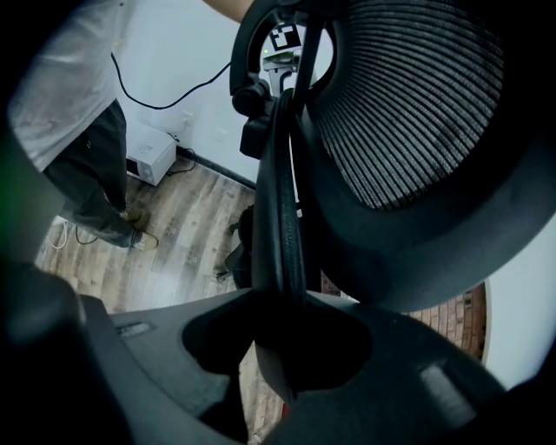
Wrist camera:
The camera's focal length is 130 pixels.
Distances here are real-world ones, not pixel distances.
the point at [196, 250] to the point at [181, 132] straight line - 38.5in.
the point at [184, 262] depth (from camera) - 31.7in.
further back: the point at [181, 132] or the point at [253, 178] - The point at [253, 178].
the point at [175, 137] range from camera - 31.0in.
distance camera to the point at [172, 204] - 34.2in.
